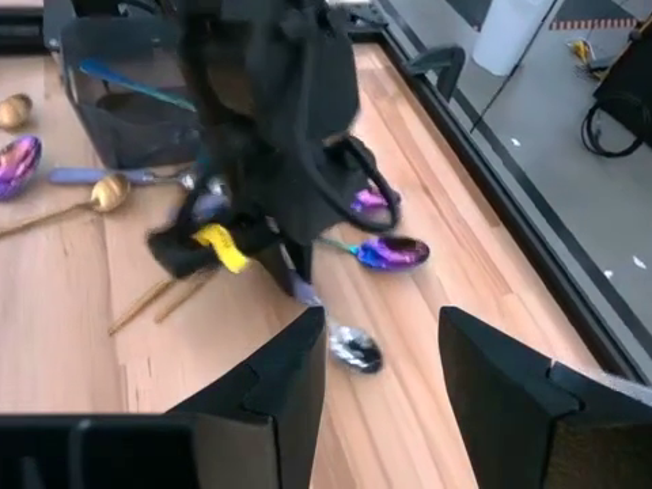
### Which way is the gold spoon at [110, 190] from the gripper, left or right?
Left

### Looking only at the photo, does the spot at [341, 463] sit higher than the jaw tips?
No

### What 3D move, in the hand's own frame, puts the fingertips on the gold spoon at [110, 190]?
Left by 22.6 centimeters, down by 3.6 centimeters, forward by 29.2 centimeters

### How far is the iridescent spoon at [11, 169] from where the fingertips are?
41.6 centimeters

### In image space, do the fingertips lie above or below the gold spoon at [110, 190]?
Below

